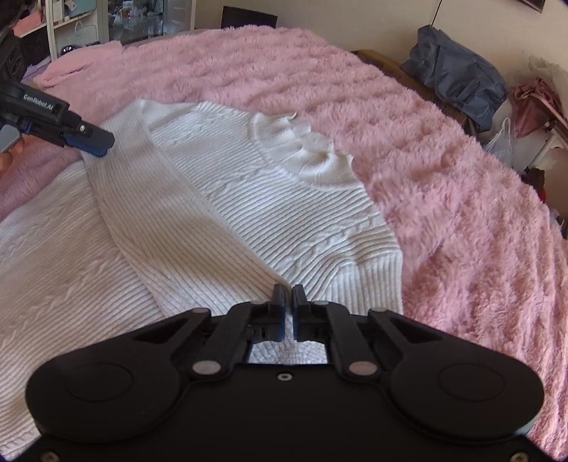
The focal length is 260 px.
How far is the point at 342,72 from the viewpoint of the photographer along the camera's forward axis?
1.736 ft

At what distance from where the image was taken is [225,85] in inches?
14.96

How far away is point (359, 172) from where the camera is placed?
0.302 m

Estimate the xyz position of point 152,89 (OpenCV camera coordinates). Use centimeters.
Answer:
(-21.5, -22.7, 34.8)

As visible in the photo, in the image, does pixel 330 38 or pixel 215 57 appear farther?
pixel 330 38

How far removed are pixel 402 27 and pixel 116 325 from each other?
5.551 ft

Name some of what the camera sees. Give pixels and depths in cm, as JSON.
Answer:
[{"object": "dark blue bag", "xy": [458, 76], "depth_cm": 86.1}, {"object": "fluffy pink blanket", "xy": [443, 185], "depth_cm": 30.1}]

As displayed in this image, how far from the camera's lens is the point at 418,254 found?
0.241 meters

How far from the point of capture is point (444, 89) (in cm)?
92.7

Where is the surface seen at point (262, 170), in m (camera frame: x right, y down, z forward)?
(-0.023, -0.061, 0.266)

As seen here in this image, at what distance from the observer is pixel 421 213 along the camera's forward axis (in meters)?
0.270

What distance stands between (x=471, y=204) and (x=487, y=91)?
96.4 cm

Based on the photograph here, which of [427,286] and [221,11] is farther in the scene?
[221,11]

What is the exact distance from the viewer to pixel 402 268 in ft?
0.743

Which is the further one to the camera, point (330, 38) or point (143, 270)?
point (330, 38)

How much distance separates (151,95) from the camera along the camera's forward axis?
337 millimetres

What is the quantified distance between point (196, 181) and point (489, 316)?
1.109 feet

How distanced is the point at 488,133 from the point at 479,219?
106.8 cm
